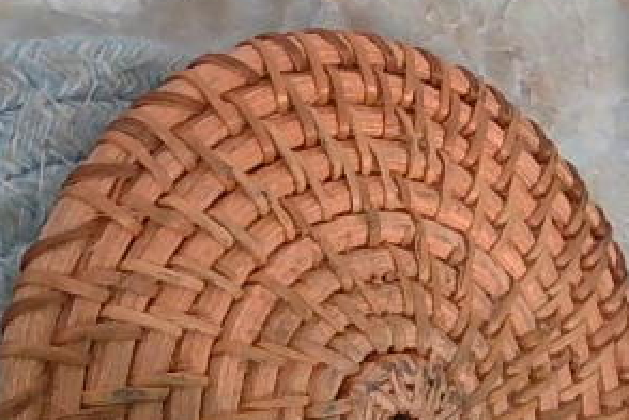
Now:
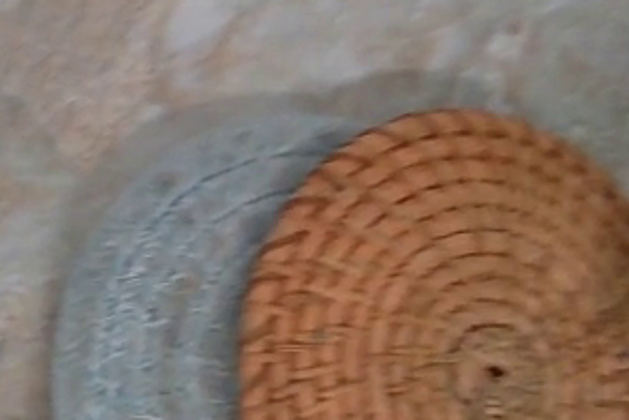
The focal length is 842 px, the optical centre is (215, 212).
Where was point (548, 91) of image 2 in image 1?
[408, 31]
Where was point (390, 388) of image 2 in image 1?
out of view
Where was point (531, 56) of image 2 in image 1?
out of view
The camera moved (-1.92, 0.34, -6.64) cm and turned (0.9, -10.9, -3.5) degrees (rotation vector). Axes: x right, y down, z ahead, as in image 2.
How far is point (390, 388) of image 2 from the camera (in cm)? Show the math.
In image 1: out of view, so can't triangulate
Depth: about 16.0 cm
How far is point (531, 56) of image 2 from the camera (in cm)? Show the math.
In image 1: out of view, so can't triangulate
Depth: about 19.8 cm
